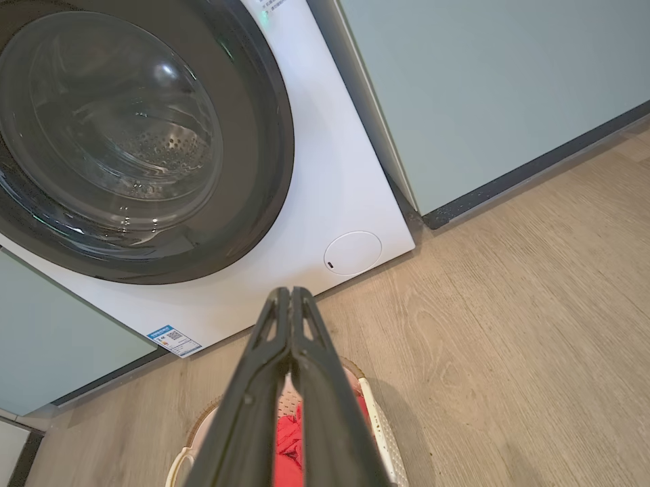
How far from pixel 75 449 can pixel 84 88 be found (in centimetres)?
91.0

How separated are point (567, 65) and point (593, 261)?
0.957ft

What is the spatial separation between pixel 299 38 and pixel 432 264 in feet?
1.49

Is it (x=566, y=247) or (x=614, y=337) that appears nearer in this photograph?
(x=614, y=337)

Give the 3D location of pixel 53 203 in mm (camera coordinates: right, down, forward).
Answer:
(-415, -61, 461)

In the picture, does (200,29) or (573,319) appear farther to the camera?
(573,319)

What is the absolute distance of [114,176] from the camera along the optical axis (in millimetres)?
475

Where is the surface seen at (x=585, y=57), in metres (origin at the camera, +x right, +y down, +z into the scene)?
(0.379, -0.271, 0.511)

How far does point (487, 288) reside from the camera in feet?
1.91

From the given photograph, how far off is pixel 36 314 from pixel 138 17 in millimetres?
614

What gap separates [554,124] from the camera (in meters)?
0.57

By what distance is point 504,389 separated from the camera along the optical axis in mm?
478

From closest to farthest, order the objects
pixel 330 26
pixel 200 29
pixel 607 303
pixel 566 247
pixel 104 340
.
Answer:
pixel 200 29, pixel 330 26, pixel 607 303, pixel 566 247, pixel 104 340

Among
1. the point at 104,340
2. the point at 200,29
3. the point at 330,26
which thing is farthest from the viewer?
the point at 104,340

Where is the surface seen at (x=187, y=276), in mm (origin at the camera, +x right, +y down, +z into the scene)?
(-239, 57, 556)

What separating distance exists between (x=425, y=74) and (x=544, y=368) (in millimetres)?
431

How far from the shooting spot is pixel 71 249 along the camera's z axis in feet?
1.62

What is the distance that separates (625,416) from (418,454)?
0.24 metres

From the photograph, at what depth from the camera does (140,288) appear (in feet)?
1.96

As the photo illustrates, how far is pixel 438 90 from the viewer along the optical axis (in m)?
0.49

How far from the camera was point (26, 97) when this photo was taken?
1.239 feet

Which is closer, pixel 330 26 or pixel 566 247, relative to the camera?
pixel 330 26

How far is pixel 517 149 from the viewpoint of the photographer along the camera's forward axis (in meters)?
0.59
